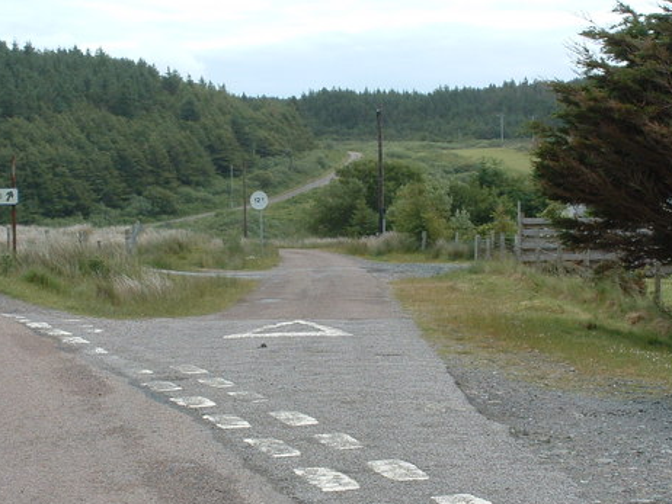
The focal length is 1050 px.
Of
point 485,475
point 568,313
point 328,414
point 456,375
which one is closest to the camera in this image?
point 485,475

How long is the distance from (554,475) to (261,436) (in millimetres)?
2356

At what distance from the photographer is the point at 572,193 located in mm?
15822

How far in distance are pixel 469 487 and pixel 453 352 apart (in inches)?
281

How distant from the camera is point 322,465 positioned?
283 inches

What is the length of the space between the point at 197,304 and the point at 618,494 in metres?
15.5

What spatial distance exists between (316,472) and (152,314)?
1279 cm

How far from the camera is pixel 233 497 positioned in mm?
6350

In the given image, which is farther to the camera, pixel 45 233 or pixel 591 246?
pixel 45 233

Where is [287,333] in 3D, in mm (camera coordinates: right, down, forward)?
(-730, 1220, 15668)

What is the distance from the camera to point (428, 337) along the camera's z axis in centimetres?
1536

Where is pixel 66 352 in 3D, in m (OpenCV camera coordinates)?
(-3.44, 1.28, 13.29)

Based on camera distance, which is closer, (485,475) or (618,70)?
(485,475)

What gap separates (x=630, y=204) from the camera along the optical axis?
1489 centimetres

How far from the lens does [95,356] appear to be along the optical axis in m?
13.0

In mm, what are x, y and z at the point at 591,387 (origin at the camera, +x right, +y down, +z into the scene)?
(2676, 1419, 11015)

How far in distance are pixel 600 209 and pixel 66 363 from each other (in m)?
8.16

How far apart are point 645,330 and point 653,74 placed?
4.37m

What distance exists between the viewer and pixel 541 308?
1986 centimetres

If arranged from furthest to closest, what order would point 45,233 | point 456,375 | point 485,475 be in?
point 45,233 → point 456,375 → point 485,475

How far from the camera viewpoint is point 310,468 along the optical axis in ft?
23.3

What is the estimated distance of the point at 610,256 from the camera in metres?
27.8

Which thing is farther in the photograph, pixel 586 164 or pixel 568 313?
pixel 568 313
